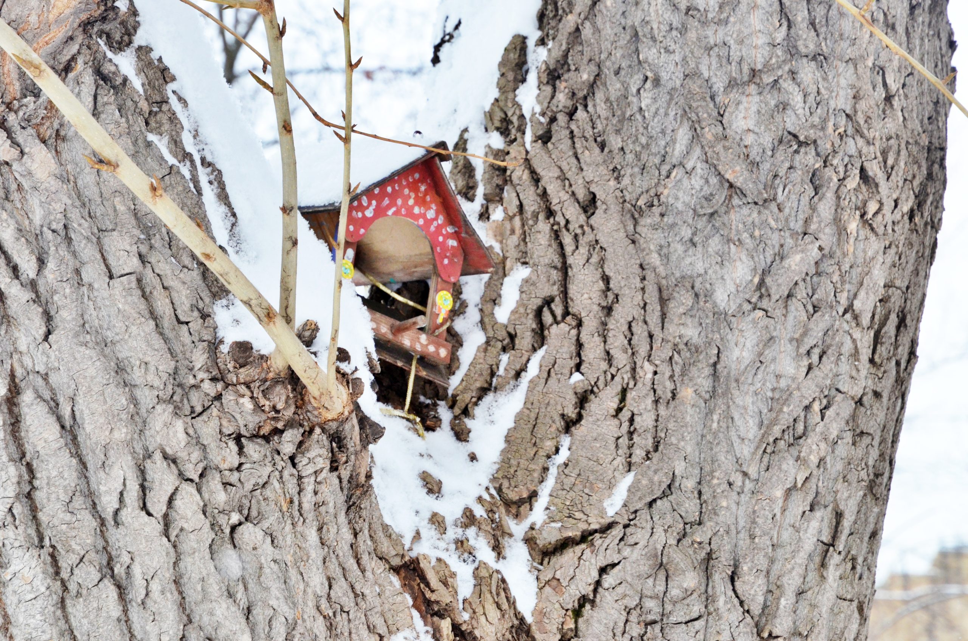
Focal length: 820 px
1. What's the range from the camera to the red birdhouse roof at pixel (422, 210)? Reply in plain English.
About 876 mm from the camera.
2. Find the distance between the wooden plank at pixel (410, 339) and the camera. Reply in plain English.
It's about 874 mm away.
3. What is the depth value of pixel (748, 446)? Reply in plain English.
Looks like 794 mm.
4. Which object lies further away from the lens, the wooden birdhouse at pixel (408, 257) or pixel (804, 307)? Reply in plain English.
The wooden birdhouse at pixel (408, 257) sits farther back.
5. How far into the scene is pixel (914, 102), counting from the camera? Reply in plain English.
About 832 mm.
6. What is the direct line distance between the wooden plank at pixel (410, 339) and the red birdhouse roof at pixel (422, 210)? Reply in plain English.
Around 138 mm, point to point.
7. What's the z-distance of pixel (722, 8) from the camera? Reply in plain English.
822 mm, roughly.
